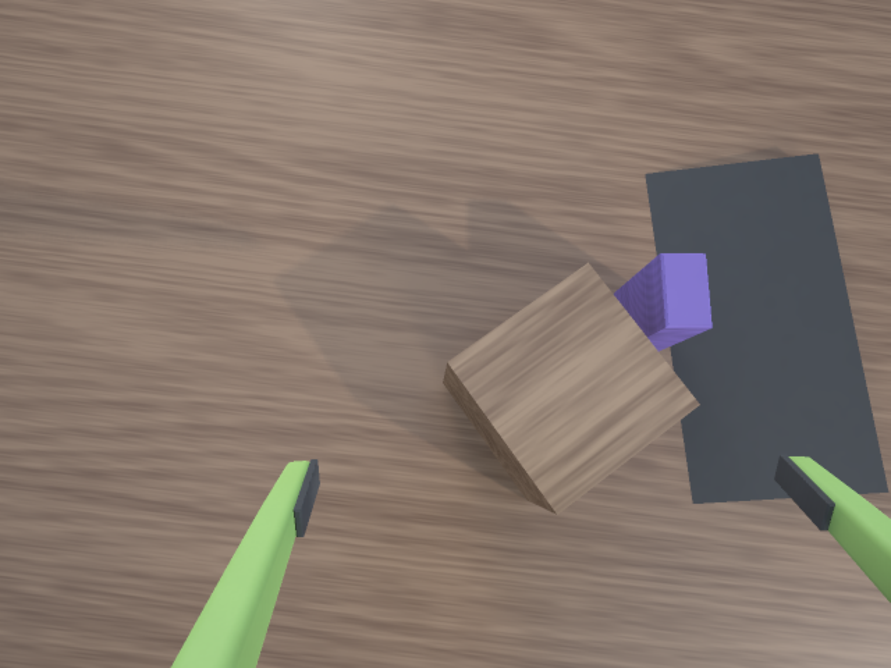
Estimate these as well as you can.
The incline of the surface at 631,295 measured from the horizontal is 90 deg.
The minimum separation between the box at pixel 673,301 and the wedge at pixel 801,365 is 0.6 centimetres.
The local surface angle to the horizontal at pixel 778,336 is 9 deg.
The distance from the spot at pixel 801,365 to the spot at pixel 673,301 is 9.1 centimetres.
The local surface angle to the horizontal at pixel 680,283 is 0 deg.
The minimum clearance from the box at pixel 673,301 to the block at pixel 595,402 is 0.9 centimetres.
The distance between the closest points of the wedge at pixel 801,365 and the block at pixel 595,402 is 1.9 centimetres.
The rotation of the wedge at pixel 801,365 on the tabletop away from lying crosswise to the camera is 86 deg.
